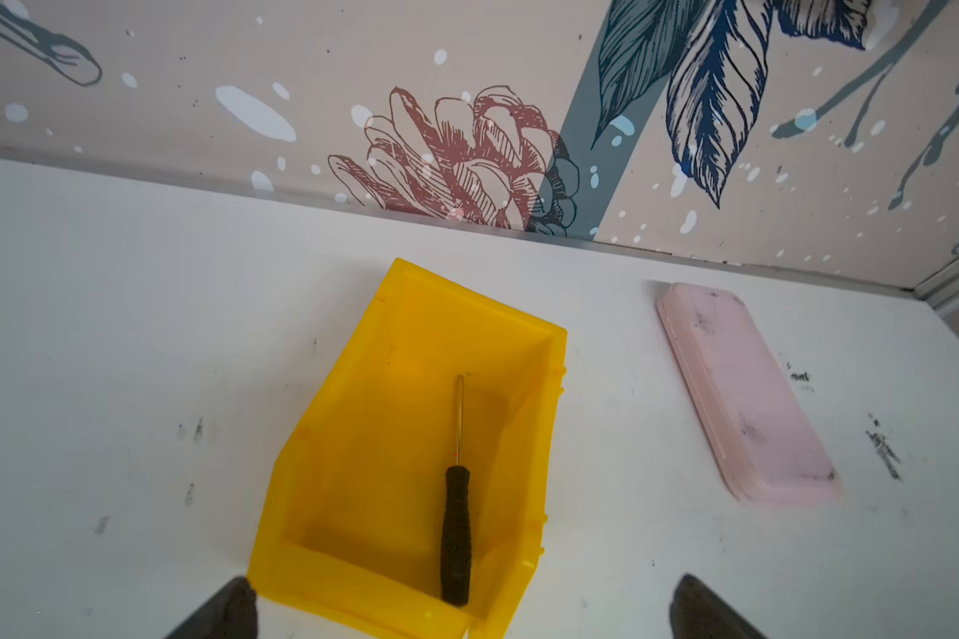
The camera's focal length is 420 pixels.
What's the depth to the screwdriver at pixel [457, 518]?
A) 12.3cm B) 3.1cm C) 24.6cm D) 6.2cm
C
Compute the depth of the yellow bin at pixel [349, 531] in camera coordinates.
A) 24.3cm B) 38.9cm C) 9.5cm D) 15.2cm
A
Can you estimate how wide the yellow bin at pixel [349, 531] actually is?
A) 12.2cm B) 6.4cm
A
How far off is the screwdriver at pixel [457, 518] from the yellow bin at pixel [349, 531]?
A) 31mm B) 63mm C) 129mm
B
